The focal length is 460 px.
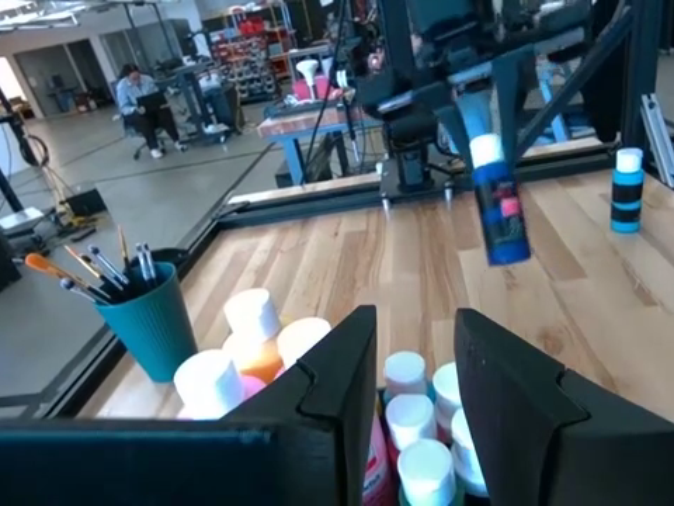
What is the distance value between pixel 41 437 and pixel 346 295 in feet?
1.73

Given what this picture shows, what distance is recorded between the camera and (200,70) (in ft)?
15.66

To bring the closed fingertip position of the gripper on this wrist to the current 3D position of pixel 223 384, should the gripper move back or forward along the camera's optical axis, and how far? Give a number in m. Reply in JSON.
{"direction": "forward", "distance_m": 0.095}

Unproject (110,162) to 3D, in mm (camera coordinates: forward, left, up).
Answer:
(5418, 2575, 1035)

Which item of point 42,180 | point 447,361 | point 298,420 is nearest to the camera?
point 298,420

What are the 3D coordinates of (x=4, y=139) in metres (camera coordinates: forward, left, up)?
(3.996, 2.741, 0.937)

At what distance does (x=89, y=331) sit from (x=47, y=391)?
17.95 inches

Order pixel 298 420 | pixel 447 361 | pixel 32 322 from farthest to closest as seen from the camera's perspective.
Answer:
pixel 32 322, pixel 447 361, pixel 298 420

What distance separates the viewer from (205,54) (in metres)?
4.81

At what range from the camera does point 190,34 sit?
471.7cm

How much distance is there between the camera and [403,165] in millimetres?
769

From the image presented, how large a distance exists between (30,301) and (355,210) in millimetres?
2925

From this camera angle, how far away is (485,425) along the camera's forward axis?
0.270ft

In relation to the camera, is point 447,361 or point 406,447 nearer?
point 406,447

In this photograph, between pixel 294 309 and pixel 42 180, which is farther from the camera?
pixel 42 180

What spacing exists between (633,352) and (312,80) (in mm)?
1861

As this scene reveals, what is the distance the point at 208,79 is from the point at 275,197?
4.46 meters

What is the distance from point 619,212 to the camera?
0.53 meters

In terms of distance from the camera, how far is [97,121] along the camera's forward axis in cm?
533.7

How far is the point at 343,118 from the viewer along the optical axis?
1.83m

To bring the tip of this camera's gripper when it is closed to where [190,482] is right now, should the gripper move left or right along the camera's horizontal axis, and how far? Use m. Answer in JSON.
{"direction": "left", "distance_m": 0.031}

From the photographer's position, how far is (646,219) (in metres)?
0.55

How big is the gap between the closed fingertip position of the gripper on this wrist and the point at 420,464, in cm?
13.5

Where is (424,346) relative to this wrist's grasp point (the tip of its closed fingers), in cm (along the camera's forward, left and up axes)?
(33.5, -6.8, -7.2)

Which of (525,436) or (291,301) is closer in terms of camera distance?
(525,436)

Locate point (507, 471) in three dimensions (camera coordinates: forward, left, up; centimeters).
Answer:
(7.2, -2.8, -3.6)

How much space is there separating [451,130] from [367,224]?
0.38 metres
